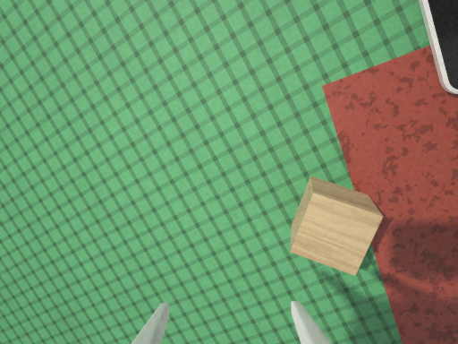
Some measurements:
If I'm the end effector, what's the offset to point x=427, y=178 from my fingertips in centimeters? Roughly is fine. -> right 13, up 2, forward 12
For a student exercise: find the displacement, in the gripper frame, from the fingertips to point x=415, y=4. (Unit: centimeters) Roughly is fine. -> right 11, up 12, forward 11
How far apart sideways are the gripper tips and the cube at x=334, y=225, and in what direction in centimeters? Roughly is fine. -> right 6
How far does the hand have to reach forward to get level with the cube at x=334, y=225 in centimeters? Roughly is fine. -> 9
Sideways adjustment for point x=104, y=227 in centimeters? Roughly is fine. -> left 11
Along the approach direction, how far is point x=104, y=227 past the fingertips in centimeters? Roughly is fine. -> 18
